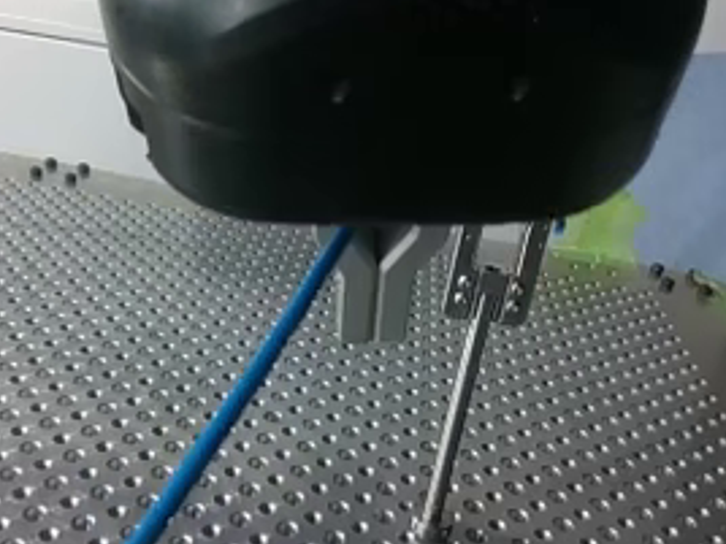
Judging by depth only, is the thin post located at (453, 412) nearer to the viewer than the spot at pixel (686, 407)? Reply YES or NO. YES
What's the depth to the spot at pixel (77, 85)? 1163 millimeters
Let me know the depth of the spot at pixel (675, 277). 709 millimeters
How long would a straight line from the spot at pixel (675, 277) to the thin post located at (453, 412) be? 444 millimeters
